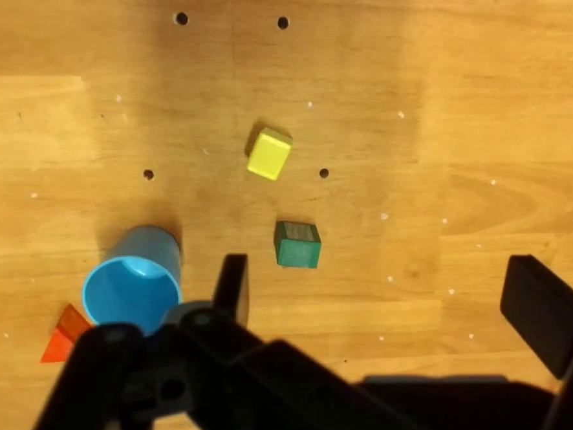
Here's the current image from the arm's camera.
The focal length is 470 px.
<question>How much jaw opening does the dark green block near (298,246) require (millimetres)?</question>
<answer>40 millimetres</answer>
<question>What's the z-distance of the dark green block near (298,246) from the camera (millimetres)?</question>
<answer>408 millimetres</answer>
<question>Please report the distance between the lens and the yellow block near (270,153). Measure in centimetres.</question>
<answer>37.1 centimetres</answer>
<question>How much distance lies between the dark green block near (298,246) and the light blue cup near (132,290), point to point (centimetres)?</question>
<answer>15.3 centimetres</answer>
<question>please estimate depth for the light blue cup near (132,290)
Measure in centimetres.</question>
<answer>42.1 centimetres</answer>
